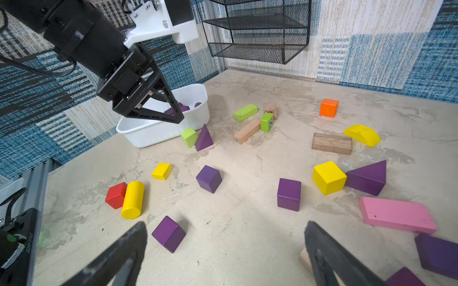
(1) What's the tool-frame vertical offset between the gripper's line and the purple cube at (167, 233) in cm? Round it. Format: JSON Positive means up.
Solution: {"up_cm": -12}
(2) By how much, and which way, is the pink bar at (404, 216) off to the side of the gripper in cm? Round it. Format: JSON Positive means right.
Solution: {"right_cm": 21}
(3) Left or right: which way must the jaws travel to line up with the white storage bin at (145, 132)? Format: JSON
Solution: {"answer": "left"}
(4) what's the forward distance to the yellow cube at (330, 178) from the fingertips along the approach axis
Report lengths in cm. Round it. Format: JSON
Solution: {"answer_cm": 12}
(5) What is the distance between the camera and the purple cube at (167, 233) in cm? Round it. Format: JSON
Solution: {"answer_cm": 22}
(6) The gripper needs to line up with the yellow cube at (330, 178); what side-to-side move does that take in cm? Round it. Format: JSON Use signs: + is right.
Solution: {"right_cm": 14}
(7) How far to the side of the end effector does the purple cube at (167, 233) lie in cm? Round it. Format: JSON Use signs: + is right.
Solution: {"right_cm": -8}
